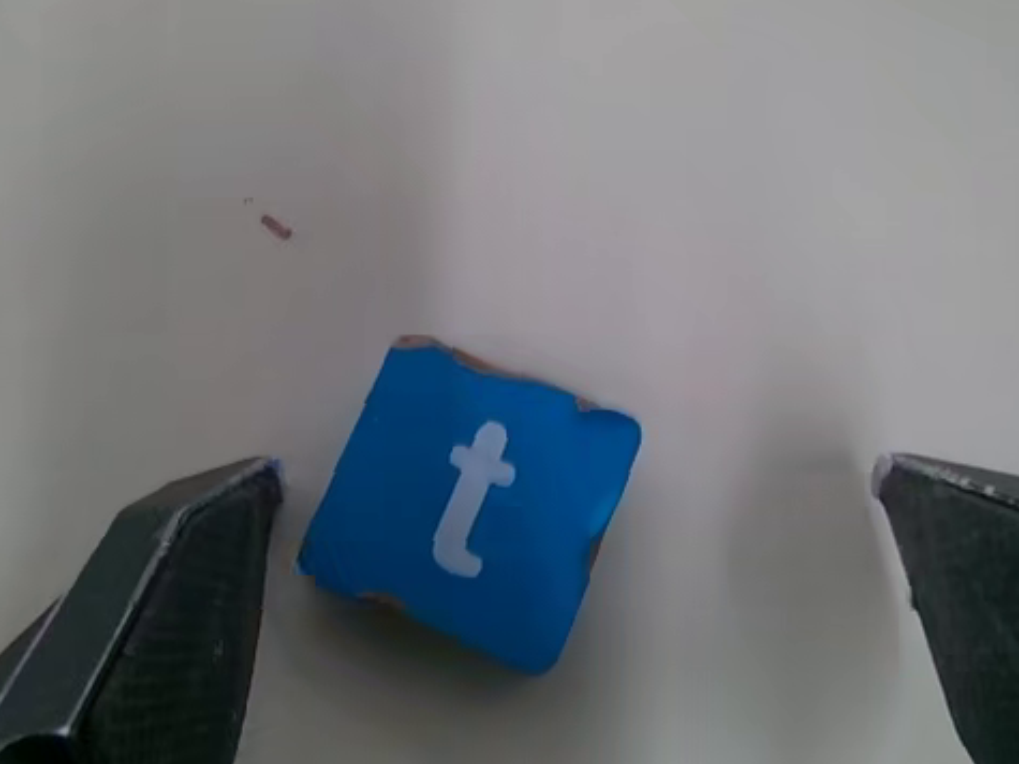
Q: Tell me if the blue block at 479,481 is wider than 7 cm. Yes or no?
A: no
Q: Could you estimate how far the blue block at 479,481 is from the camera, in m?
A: The blue block at 479,481 sits about 0.095 m away.
